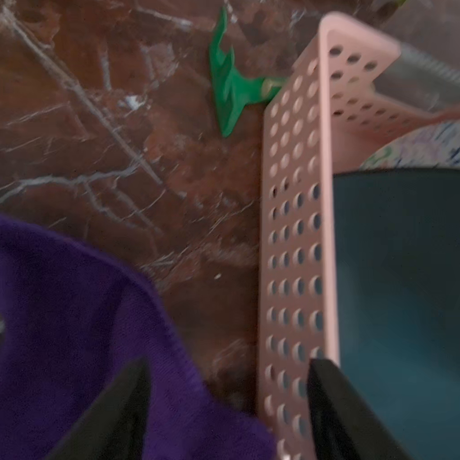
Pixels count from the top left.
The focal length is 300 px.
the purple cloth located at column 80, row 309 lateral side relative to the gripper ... left
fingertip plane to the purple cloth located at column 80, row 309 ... 6 centimeters
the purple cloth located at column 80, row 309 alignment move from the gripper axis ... 8 centimeters left and 3 centimeters down
